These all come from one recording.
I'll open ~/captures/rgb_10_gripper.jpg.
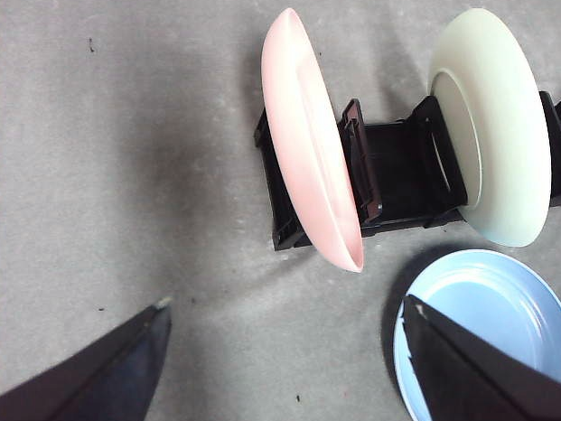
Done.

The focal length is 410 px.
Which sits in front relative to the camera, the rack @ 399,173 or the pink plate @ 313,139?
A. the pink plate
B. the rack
A
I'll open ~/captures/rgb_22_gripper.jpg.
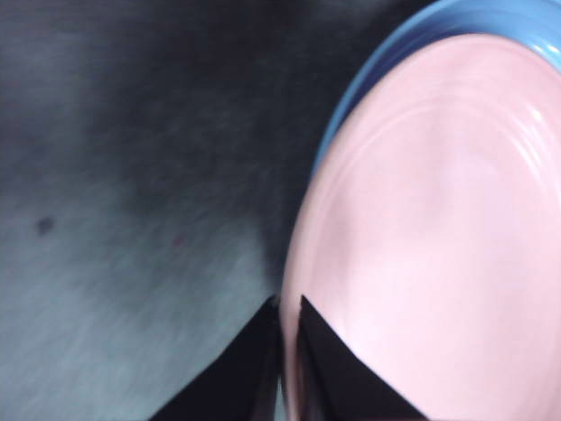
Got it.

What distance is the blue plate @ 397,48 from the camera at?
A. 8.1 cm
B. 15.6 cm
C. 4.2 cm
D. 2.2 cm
B
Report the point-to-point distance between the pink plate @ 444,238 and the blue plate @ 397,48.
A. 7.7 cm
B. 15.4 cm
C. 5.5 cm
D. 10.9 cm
A
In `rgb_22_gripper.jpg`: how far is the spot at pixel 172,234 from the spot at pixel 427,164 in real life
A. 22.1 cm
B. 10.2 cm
B
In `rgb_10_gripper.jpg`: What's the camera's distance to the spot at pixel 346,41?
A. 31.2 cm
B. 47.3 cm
B
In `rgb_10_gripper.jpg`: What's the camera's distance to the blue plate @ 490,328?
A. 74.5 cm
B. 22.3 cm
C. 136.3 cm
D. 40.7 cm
D
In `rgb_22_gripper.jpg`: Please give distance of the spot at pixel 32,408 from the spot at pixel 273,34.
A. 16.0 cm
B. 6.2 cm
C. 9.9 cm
A
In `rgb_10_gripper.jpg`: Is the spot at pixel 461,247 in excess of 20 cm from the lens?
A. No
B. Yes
B
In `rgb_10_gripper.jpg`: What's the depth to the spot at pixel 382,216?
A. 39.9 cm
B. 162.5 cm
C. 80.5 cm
A
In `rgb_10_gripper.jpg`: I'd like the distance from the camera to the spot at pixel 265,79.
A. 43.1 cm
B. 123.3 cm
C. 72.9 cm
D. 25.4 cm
D
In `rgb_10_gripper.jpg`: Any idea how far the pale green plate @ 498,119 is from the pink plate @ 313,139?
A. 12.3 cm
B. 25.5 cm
A
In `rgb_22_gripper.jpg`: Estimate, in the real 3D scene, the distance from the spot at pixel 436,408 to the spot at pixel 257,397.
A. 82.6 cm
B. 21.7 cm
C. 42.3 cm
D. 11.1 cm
D
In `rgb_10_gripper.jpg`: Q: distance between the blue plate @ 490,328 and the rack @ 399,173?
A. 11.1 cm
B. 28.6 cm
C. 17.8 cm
C
